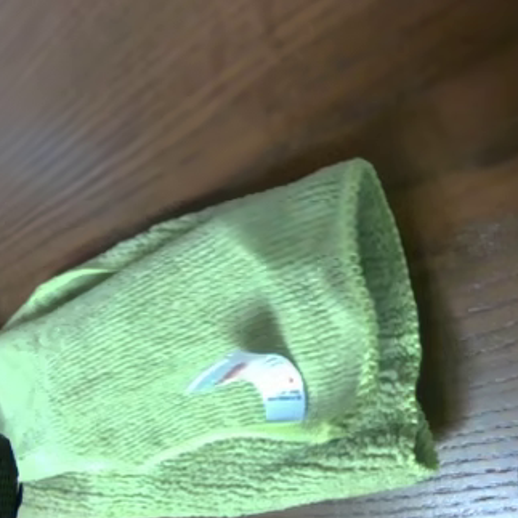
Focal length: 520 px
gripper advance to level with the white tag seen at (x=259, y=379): 2.1 inches.
